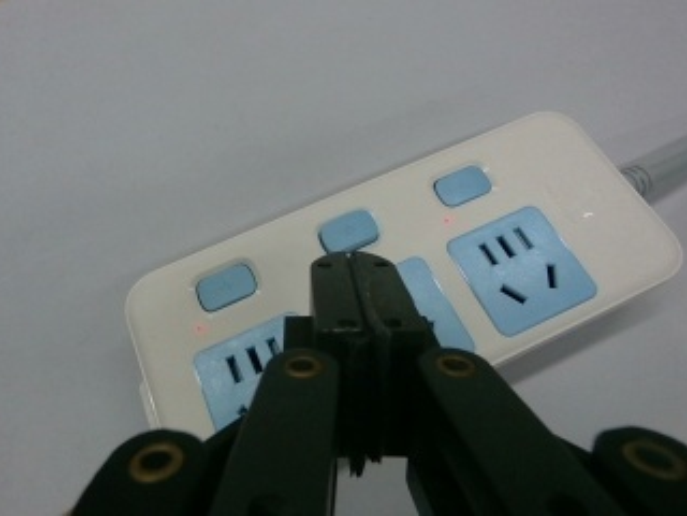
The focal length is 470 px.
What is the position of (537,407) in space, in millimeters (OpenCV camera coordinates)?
(64, 50, 159)

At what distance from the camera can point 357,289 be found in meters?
0.10

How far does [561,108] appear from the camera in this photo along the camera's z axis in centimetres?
21.2

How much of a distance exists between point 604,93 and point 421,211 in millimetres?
125

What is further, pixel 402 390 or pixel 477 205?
pixel 477 205

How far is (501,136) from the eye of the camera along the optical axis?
166 millimetres

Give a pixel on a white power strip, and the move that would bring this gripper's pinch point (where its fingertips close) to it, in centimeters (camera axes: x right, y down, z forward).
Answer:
(597, 231), offset (7.8, -1.6, 3.7)

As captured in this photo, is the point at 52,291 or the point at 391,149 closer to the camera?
the point at 52,291

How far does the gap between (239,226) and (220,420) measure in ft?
0.27

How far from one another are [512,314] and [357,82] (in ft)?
0.43

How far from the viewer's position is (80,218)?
0.19 meters

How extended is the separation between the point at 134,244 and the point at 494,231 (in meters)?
0.14

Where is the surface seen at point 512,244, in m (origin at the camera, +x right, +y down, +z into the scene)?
(0.052, -0.004, 0.149)

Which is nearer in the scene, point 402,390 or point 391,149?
point 402,390

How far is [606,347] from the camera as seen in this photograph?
168 mm

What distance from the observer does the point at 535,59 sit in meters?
0.22

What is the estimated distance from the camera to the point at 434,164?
0.16m

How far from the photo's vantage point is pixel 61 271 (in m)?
0.17
